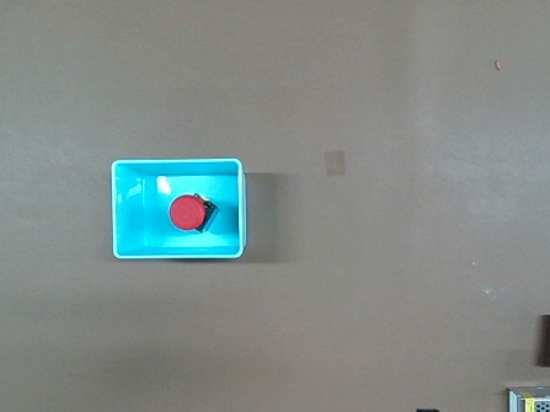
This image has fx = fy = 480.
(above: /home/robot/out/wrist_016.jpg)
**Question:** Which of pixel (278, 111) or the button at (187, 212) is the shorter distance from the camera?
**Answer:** the button at (187, 212)

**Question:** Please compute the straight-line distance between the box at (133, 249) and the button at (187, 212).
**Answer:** approximately 9.5 centimeters

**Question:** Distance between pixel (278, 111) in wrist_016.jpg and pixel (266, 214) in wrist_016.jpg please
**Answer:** approximately 12.7 centimeters

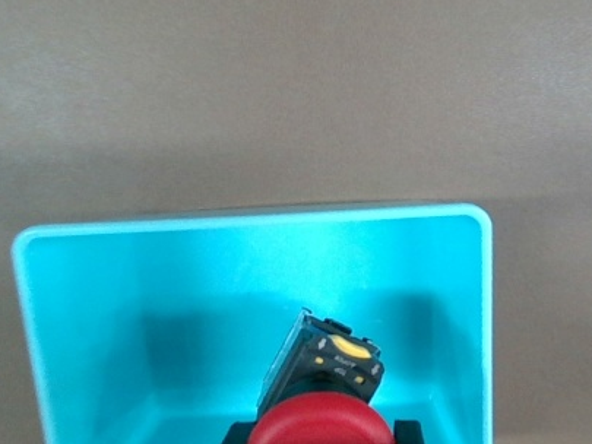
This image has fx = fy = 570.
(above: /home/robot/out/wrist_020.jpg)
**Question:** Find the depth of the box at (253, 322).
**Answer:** approximately 24.6 centimeters

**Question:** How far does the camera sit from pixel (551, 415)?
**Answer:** approximately 24.5 centimeters

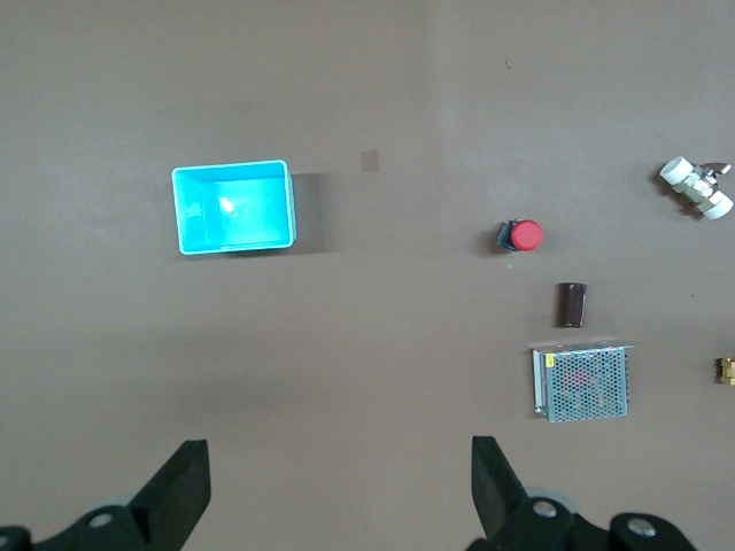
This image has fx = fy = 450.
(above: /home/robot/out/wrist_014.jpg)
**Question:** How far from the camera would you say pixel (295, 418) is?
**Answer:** approximately 64.6 centimeters

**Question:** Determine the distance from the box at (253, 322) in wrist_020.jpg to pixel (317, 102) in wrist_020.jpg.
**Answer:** approximately 9.6 centimeters

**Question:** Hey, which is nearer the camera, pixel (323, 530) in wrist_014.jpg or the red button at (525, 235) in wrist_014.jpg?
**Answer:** the red button at (525, 235) in wrist_014.jpg

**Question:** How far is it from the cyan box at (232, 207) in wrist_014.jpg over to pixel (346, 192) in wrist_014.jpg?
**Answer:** approximately 16.0 centimeters

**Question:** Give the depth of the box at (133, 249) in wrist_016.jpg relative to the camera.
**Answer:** approximately 55.9 centimeters

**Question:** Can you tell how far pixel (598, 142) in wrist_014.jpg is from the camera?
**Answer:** approximately 61.2 centimeters

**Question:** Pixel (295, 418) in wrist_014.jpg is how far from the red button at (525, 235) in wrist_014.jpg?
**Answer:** approximately 40.6 centimeters

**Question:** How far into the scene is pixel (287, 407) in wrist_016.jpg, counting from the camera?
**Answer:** approximately 57.6 centimeters

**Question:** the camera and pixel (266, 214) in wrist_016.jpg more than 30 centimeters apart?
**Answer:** yes

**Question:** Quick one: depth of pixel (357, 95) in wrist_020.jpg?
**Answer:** approximately 22.9 centimeters

